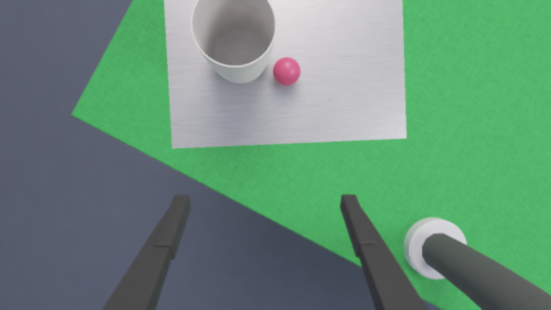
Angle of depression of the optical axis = 86°
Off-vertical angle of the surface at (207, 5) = 1°
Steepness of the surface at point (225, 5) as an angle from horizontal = 88°
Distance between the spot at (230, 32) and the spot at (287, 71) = 10.9 centimeters
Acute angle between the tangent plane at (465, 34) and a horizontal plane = 0°
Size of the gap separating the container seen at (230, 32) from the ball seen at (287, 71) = 1.0 centimeters
